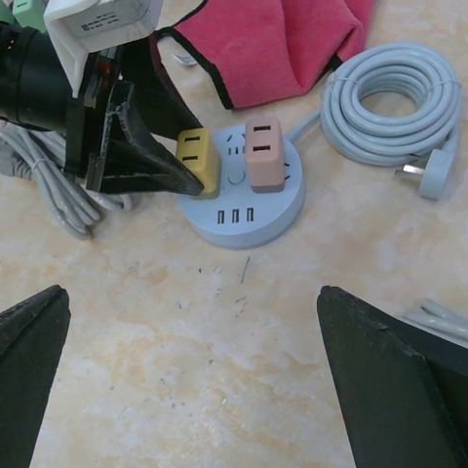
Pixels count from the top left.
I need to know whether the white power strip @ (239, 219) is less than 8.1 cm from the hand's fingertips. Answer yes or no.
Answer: no
